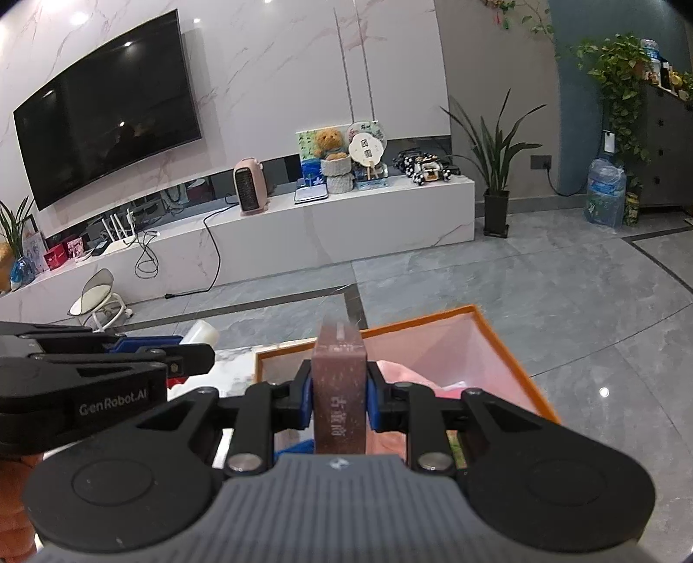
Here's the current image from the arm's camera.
From where this photo was taken, how far away is the spot at x=378, y=119, in metres? 1.42 metres
From where this photo was taken, how far away is the spot at x=540, y=408, in metres? 0.20 metres
From where this photo was taken, how far away is the spot at x=126, y=126, in metres? 1.17 metres
From where this photo was taken, how far away is the spot at x=289, y=207, in metres? 1.38 metres
